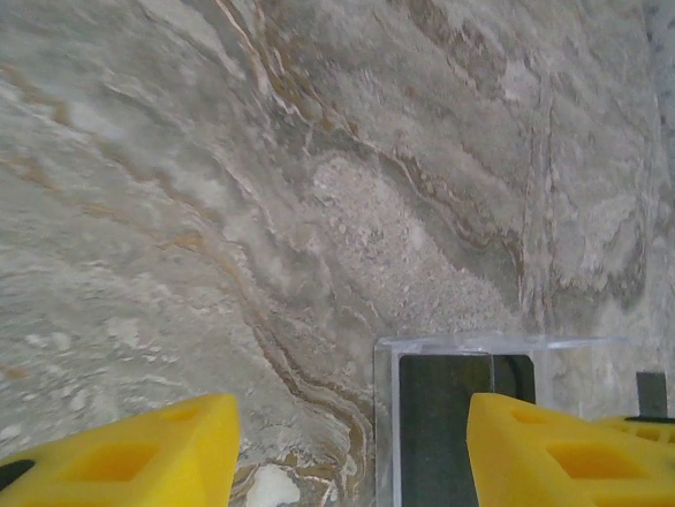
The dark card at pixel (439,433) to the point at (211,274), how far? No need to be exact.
about 12 centimeters
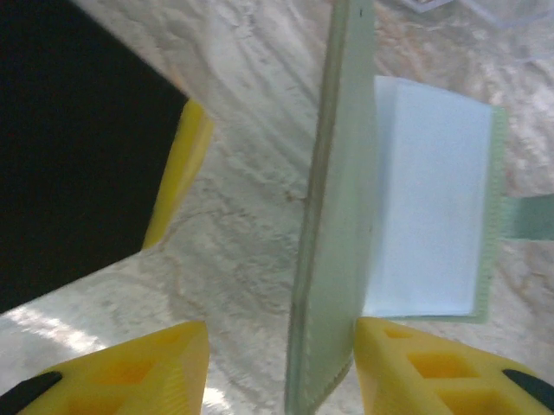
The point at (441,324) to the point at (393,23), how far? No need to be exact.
about 14 centimeters
